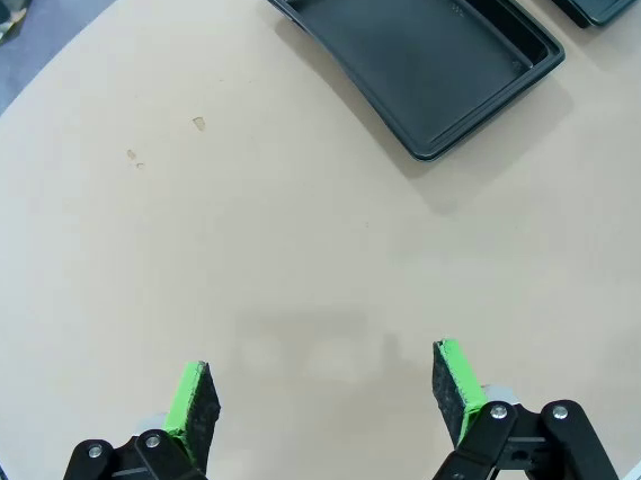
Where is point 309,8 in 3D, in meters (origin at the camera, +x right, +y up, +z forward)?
(-0.010, 0.178, 0.279)

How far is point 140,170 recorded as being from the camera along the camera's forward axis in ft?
0.91

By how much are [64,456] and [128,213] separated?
20.8 cm

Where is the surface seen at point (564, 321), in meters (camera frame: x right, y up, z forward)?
(0.159, -0.054, 0.230)

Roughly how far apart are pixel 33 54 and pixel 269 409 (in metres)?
1.93

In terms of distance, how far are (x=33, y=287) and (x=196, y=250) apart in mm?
157

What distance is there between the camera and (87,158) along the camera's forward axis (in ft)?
0.94

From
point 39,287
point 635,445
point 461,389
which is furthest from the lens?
point 39,287

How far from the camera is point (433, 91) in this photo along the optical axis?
0.26 metres

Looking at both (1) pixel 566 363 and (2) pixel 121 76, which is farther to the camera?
(2) pixel 121 76

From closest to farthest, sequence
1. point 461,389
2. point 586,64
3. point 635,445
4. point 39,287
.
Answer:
point 461,389 < point 635,445 < point 586,64 < point 39,287

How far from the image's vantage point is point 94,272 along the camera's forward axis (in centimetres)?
27.0

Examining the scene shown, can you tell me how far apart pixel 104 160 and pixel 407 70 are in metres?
0.24

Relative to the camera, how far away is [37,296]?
274mm

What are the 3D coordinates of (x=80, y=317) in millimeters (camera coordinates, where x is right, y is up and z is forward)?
(-180, -58, 267)

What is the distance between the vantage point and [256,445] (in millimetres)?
241

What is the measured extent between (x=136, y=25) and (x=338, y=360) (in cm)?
32.0

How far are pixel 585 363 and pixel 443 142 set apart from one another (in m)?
0.17

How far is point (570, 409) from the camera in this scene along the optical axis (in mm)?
89

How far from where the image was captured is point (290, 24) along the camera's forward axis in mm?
282

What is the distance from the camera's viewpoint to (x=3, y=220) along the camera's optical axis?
289 mm
